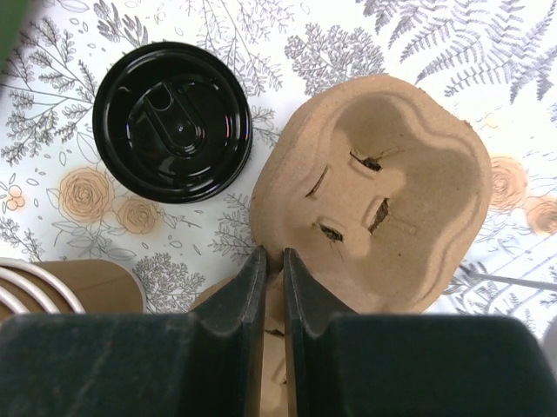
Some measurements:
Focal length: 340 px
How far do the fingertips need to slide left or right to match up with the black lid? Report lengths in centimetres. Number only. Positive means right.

-6.4

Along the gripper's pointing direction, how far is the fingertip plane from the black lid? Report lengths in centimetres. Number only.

9.6

